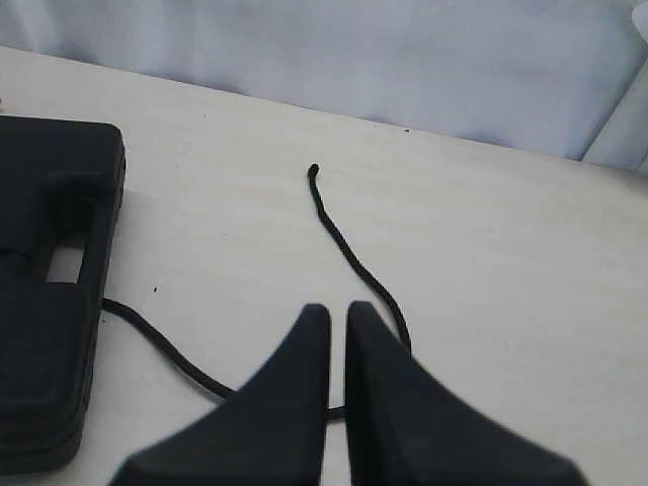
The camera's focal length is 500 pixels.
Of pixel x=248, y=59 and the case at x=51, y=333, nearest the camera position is the case at x=51, y=333.
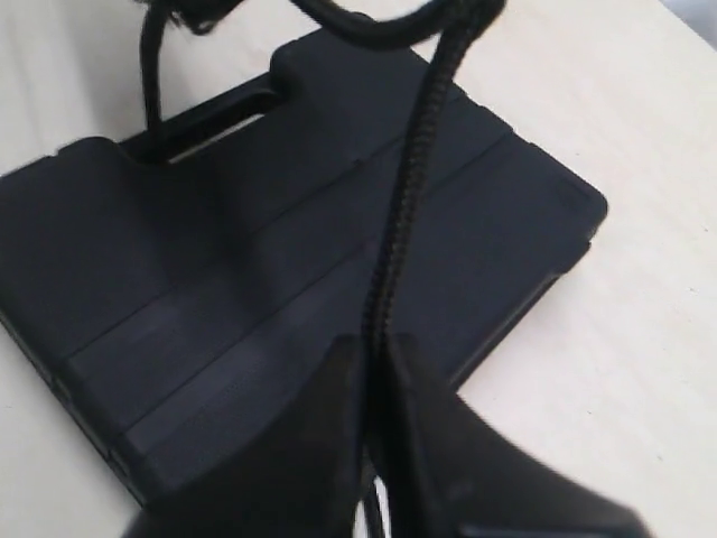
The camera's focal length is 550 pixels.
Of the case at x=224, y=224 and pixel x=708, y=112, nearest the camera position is the case at x=224, y=224.
